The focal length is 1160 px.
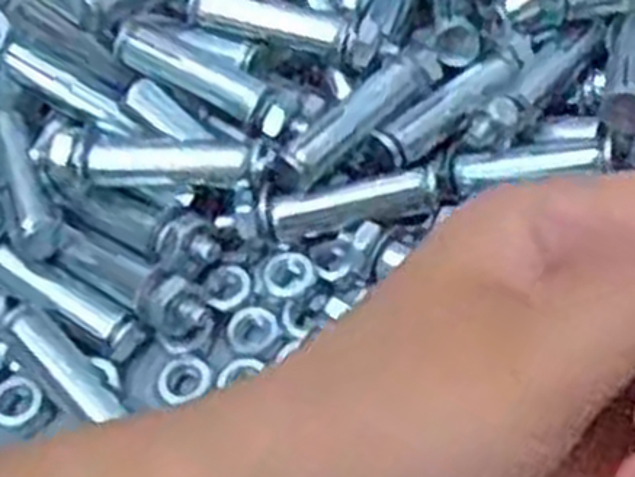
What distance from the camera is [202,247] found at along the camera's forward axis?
0.965 feet

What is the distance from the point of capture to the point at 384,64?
30.6cm

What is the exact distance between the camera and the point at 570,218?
0.201m

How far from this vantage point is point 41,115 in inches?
12.78

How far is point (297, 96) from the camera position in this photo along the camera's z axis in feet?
1.015

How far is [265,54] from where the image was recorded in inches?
12.53

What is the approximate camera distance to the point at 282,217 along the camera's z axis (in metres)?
0.295

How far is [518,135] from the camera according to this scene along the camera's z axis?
293mm

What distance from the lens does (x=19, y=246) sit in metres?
0.303
